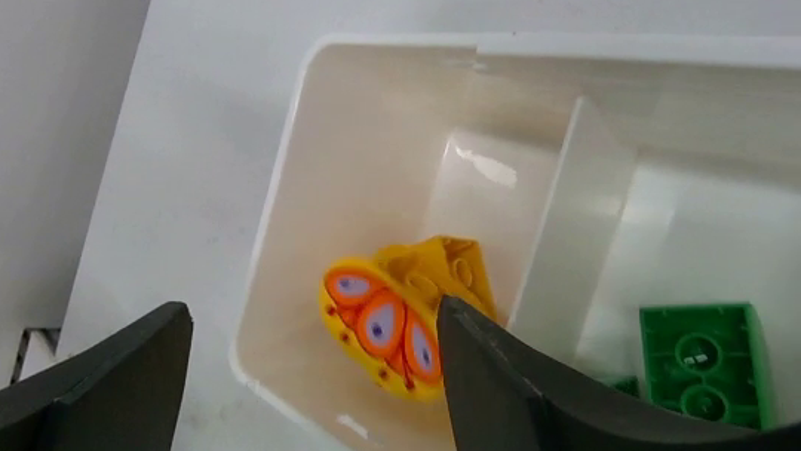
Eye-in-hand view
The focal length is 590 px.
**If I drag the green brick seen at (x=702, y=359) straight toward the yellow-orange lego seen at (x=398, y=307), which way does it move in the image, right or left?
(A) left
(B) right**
(A) left

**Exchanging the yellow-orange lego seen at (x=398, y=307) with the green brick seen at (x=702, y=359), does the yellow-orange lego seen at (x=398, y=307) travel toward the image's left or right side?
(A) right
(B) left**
(A) right

